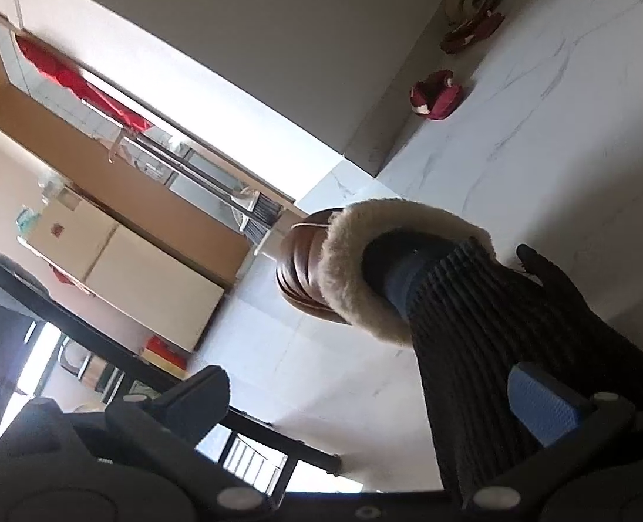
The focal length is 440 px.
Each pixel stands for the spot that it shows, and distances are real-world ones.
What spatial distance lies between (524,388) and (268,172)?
48.66 inches

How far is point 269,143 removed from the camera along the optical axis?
3.742 feet

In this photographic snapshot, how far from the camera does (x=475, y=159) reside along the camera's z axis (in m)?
0.587

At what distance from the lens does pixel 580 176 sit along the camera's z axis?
351 mm

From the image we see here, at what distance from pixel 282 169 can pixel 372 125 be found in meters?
0.298

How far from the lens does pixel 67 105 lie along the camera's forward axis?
2.609 m

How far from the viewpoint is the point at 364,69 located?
1.087 meters

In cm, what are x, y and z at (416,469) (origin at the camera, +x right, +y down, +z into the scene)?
(8.0, 18.5, 34.6)

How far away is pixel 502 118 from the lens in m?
0.579

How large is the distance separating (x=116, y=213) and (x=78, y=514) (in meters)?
2.877

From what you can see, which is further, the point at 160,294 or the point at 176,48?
the point at 160,294

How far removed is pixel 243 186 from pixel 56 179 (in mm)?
1909

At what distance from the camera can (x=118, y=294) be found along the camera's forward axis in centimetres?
257.8

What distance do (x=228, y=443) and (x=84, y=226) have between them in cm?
235.3

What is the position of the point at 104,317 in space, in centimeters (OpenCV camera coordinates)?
(-159.9, 39.7, 288.6)

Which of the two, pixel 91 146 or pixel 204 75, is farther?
pixel 91 146

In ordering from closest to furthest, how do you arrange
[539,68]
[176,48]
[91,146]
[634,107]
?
[634,107]
[539,68]
[176,48]
[91,146]

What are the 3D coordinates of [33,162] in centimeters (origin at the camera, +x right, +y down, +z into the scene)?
(-202.8, -68.6, 250.5)

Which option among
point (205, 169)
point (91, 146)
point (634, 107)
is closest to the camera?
point (634, 107)

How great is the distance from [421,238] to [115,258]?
8.746 ft

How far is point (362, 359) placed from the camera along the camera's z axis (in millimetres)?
572

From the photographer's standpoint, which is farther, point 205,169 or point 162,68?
point 205,169

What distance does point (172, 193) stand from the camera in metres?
2.722
